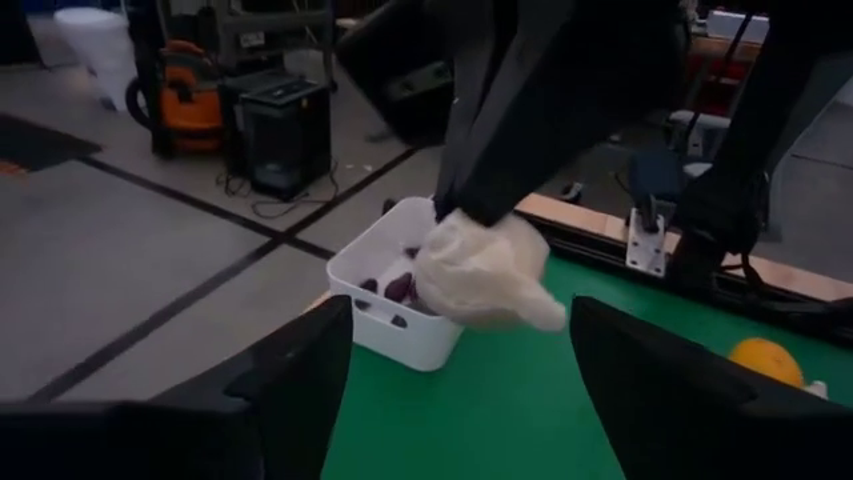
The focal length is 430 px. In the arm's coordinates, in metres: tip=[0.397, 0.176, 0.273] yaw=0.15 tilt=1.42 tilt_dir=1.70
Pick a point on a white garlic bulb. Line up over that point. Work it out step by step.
White garlic bulb: at (483, 272)
Spot straight below the gripper: (469, 319)
Gap right in the image ≈ 0.001 m
Gap up in the image ≈ 0.001 m
Image right, in the arm's axes = (cos(yaw), sin(yaw)) = (cos(0.15), sin(0.15)) = (0.989, 0.149)
Image up, in the arm's axes = (-sin(yaw), cos(yaw)) = (-0.149, 0.989)
Move = gap right × image right + gap up × image up = 0.001 × (0.989, 0.149) + 0.001 × (-0.149, 0.989) = (0.001, 0.001) m
Goal = tip + move = (0.397, 0.176) + (0.001, 0.001) = (0.398, 0.177) m
Length of the move = √(0.001² + 0.001²) = 0.001 m
Already lined up (within 0.02 m)? 0.001 < 0.02, so yes
